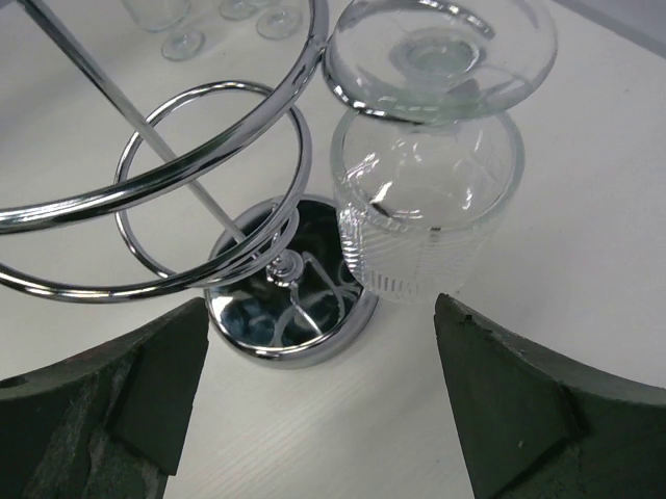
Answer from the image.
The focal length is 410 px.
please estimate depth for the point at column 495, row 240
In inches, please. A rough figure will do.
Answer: Approximately 13 inches.
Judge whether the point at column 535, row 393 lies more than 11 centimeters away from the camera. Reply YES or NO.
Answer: NO.
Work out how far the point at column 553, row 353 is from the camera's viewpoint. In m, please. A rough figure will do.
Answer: I'd say 0.10 meters.
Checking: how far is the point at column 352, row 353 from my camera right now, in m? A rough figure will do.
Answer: 0.30 meters, roughly.
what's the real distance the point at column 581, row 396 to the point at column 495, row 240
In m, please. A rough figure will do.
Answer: Estimated: 0.27 meters.
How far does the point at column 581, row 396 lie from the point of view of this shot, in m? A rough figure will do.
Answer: About 0.07 meters from the camera.
